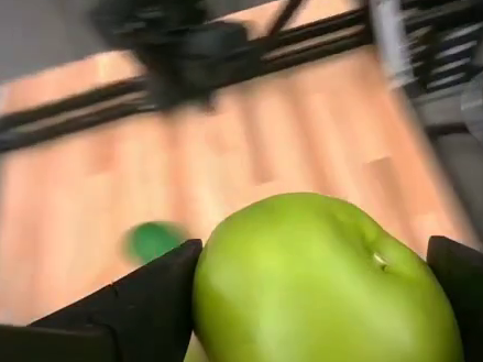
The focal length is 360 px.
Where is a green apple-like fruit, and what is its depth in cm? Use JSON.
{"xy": [325, 313], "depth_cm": 7.6}
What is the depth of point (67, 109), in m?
0.68
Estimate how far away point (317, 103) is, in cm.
60.5
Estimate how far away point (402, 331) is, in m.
0.08
